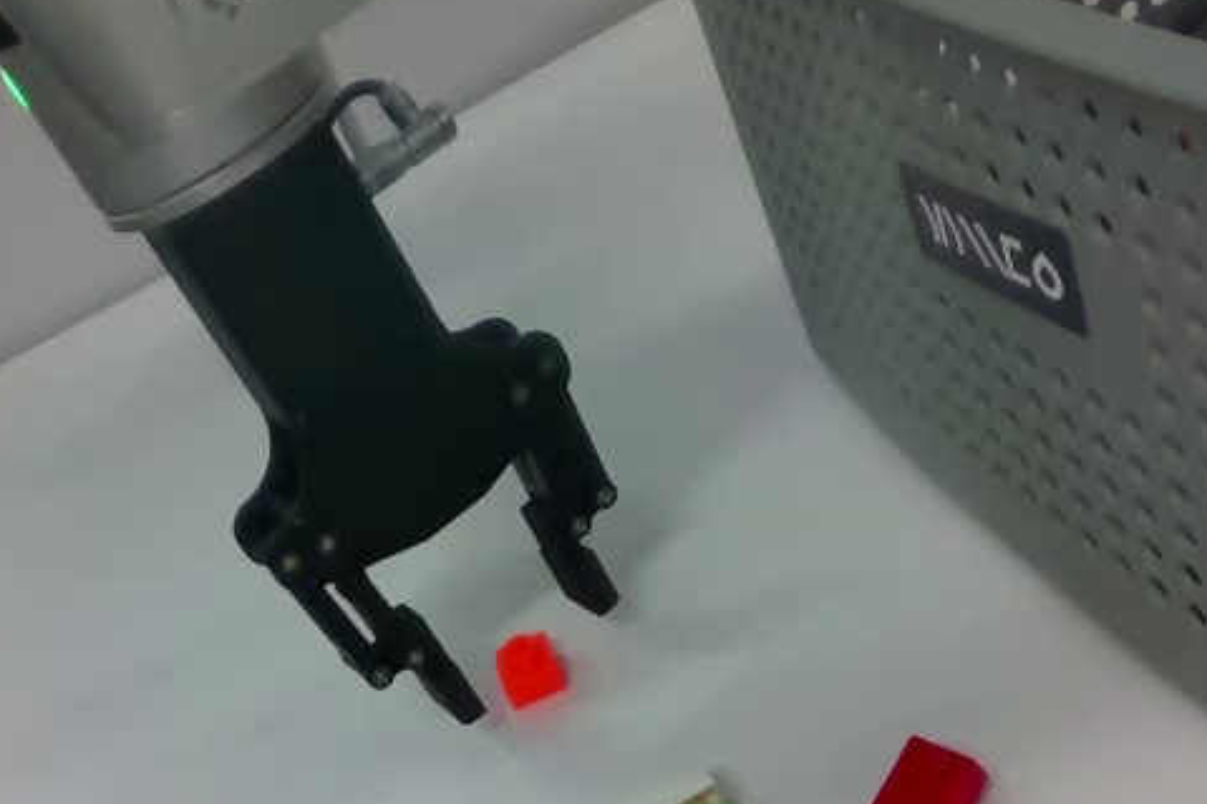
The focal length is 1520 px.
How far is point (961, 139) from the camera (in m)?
0.274
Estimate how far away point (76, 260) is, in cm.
70.3
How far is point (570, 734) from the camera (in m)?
0.389
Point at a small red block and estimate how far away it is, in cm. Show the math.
Pixel: (532, 666)
Opposite edges: (513, 635), (546, 701)
Size in the image = √((546 − 513)² + (701 − 635)²) = 74 px
Actual size ≈ 1.9 cm
Depth = focal length × actual size ÷ size in the image = 1520 × 1.9 ÷ 74 = 39.0 cm
